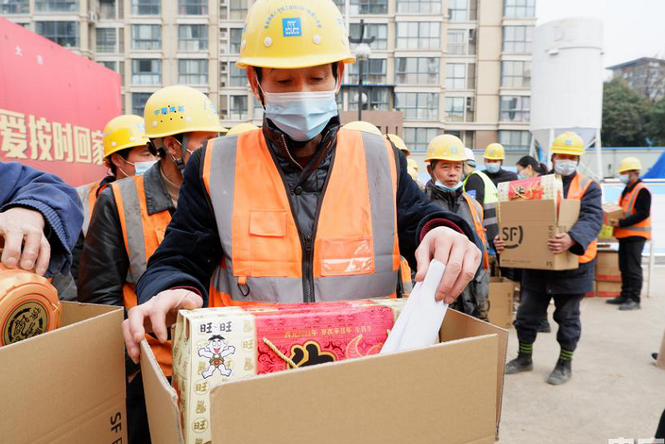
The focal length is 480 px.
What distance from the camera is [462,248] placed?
3.75 ft

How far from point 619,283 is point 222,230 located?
8164 millimetres

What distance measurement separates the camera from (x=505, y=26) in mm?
36552

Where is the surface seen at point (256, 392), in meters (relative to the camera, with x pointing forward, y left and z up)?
(0.64, 0.10, -0.23)

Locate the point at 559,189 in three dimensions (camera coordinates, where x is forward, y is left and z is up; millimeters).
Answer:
(4548, -2113, 302)

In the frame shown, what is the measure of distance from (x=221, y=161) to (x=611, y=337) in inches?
234

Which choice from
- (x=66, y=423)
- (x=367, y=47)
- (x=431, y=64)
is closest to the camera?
(x=66, y=423)

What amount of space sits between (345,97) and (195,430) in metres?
30.9

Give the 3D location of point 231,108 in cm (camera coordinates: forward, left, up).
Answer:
(3605, 752, 844)

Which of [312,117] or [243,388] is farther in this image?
[312,117]

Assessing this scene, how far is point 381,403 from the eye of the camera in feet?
2.46

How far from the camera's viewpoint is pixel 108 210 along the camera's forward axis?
2.36m

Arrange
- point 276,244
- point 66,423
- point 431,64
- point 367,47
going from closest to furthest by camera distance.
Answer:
point 66,423 < point 276,244 < point 367,47 < point 431,64

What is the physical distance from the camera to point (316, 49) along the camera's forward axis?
1.48 metres

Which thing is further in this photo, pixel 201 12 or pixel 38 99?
pixel 201 12

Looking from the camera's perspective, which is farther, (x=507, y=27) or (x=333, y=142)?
(x=507, y=27)

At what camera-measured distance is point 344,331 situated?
1060 millimetres

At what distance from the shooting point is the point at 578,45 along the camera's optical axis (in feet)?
69.9

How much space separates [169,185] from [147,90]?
36.7 m

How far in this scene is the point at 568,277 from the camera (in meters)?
4.43

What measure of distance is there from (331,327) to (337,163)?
644 millimetres

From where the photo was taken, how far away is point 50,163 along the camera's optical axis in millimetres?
5965

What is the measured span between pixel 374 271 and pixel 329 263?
0.48ft
